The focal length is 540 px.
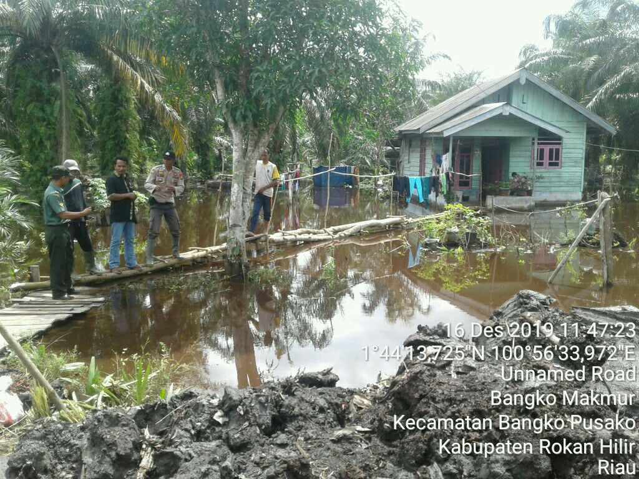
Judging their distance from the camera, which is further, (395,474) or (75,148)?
(75,148)

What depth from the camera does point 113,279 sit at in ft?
26.6

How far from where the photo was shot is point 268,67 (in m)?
7.76

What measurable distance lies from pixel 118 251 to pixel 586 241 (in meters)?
9.13

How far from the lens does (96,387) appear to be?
4293 mm

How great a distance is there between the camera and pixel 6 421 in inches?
156

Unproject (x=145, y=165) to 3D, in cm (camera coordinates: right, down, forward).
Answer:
(-806, -342, 2495)

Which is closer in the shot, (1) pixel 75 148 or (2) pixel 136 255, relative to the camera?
(2) pixel 136 255

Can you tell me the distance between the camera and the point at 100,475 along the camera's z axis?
3121mm

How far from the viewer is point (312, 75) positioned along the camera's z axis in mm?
7402

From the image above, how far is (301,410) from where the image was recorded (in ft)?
12.5

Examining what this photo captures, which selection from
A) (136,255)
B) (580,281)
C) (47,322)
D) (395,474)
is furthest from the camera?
(136,255)

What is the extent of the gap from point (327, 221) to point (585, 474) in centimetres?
1315

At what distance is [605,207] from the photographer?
8.09m

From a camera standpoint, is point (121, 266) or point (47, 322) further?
point (121, 266)

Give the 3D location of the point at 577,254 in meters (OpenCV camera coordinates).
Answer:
(5.08, 0.30, 10.64)

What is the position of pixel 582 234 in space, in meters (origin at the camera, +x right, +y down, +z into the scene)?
(3.84, -0.08, 7.89)

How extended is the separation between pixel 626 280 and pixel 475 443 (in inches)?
262

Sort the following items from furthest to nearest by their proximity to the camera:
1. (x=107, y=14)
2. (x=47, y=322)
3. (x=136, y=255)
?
(x=107, y=14), (x=136, y=255), (x=47, y=322)

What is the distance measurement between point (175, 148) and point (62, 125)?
3.62 meters

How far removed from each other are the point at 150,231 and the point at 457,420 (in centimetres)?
630

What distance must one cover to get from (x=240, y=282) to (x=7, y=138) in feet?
44.1

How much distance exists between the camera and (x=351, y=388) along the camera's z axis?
442 cm
